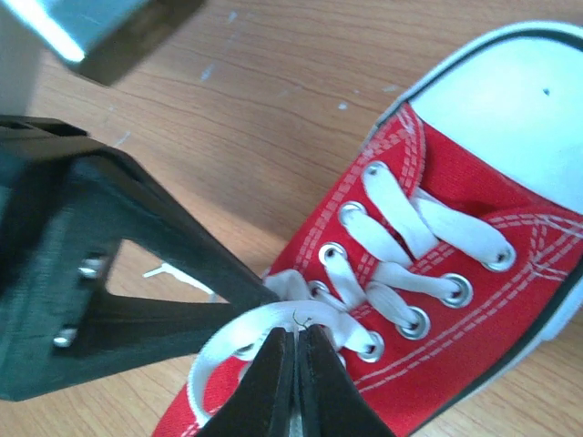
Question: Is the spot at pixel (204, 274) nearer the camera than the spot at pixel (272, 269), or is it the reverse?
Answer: the spot at pixel (204, 274)

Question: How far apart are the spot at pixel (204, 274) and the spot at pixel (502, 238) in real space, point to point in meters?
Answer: roughly 0.09 meters

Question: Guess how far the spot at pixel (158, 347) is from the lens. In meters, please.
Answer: roughly 0.11 meters

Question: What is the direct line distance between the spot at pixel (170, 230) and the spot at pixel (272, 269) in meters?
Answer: roughly 0.05 meters

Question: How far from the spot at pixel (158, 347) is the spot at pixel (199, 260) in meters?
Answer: roughly 0.03 meters

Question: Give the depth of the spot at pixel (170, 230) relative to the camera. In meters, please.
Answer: roughly 0.10 meters

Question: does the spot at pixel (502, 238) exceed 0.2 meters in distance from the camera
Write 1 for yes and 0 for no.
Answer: 0

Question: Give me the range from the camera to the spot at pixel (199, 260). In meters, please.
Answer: roughly 0.10 meters

